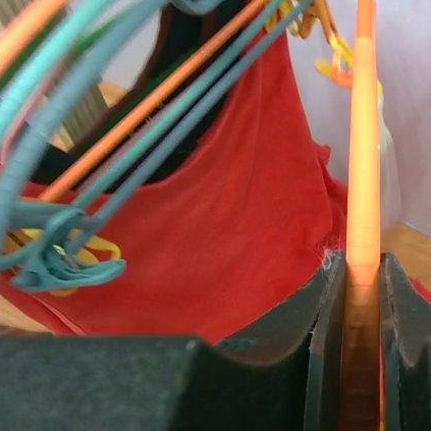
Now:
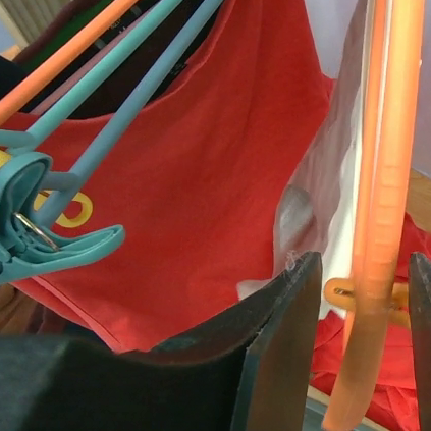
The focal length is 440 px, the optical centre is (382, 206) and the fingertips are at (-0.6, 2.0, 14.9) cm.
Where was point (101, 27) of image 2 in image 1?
[134, 122]
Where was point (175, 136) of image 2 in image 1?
[186, 201]
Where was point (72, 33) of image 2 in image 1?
[109, 128]
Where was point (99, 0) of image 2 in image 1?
[131, 103]
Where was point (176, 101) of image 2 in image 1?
[188, 173]
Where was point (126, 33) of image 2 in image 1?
[153, 124]
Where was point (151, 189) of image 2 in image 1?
[164, 243]
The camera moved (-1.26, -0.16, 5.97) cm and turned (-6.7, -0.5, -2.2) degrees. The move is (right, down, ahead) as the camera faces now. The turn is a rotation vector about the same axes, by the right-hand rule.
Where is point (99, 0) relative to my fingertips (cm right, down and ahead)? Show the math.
Match in image 1: (131, 103)
Lens distortion: small
Without the rotation = (131, 103) rotated by (6.7, 0.5, 2.2) degrees = (132, 38)
Parallax in y = 38 - 0 = 38 px
Pixels from centre = 38 - 206 = -168 px
Depth = (focal length × move down - pixels from centre × move ahead) / parallax = (440 × (-0.16) - (-168) × 5.97) / 38 = (-70.4 - (-1002.96)) / 38 = 932.56 / 38 = 24.5 cm
Right of the camera ≈ -16.0 cm
Down from the camera ≈ -11.6 cm
Offset = (right, down, depth) - fingertips = (-16.0, -11.6, 24.5) - (-0.6, 2.0, 14.9) = (-15.4, -13.6, 9.6) cm
Is that point where the fingertips would close? no
